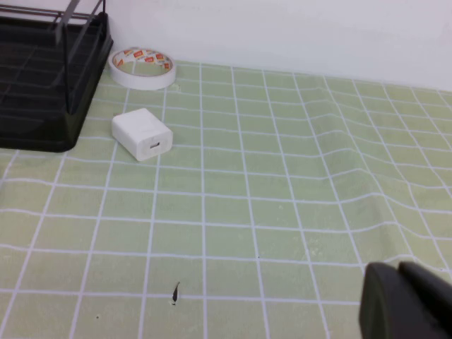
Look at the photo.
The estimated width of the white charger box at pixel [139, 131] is 62 mm.
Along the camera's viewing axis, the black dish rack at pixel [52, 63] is 562 mm out.
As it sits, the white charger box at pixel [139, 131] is 27 mm tall.
